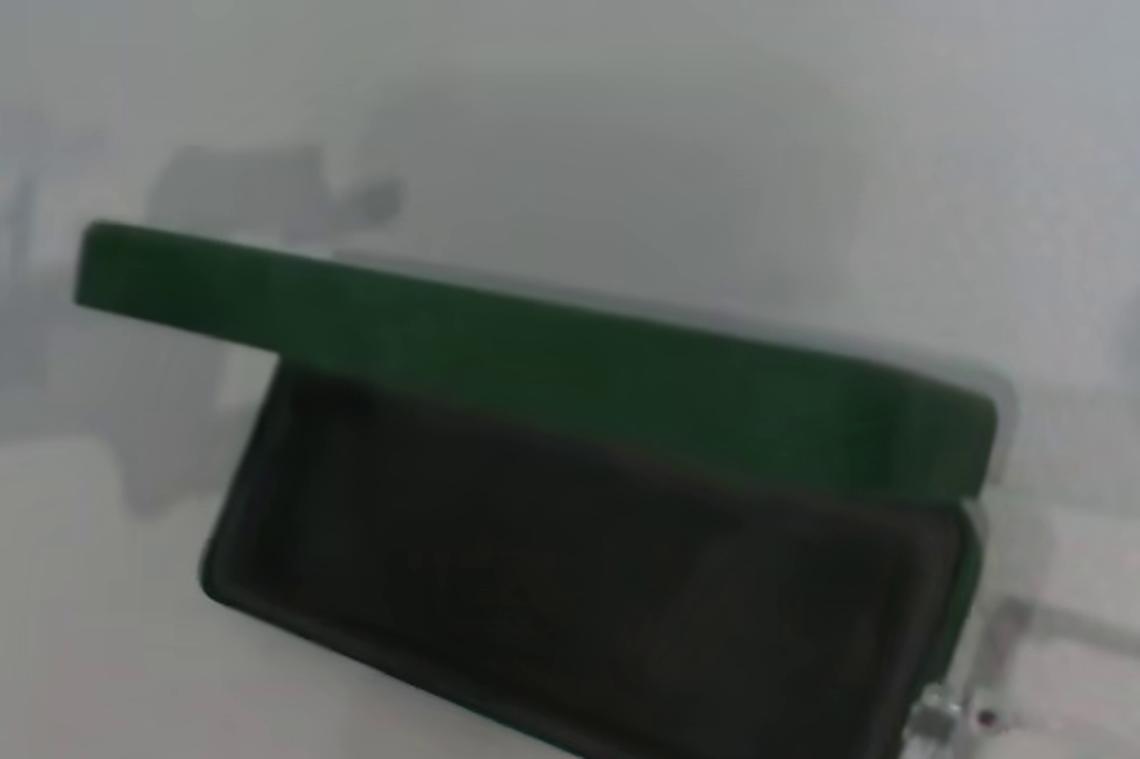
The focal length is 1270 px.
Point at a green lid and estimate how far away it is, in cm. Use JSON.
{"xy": [722, 404], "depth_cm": 17.2}
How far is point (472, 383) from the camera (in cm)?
19.2
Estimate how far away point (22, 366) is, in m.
0.36
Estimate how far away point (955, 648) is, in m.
0.22
